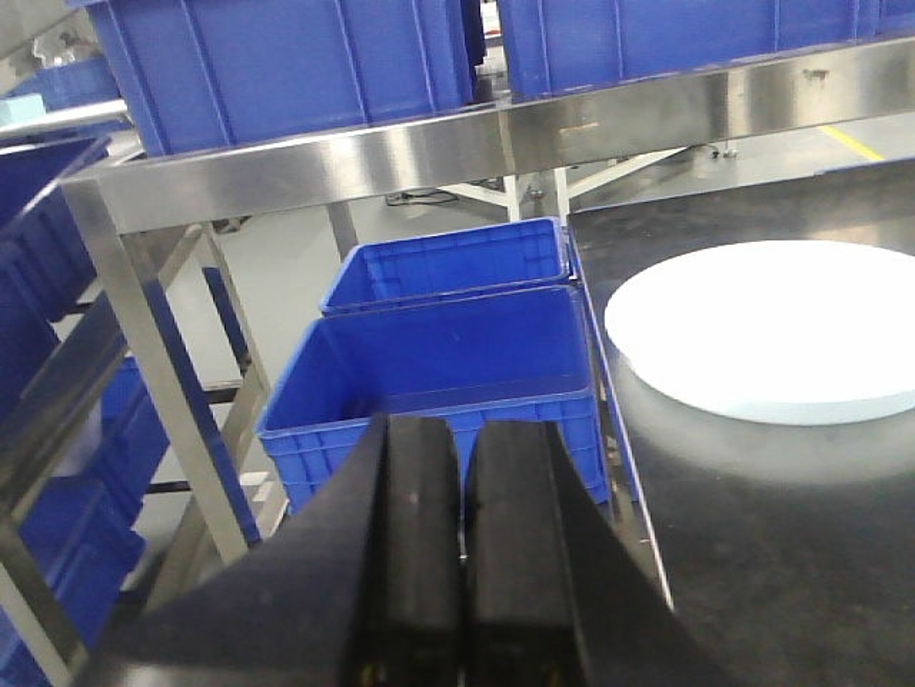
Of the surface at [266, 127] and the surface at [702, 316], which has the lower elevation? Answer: The surface at [702, 316] is lower.
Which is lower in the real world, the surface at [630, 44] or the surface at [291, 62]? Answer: The surface at [630, 44] is lower.
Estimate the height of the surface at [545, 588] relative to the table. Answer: Its height is 0.154 meters.
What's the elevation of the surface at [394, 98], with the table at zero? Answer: Its height is 0.127 meters.
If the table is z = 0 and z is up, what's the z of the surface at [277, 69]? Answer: Its height is 0.170 meters.
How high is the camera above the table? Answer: The camera is at 0.213 meters.
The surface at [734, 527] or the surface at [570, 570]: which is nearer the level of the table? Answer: It's the surface at [734, 527].
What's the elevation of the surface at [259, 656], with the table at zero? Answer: Its height is 0.168 meters.
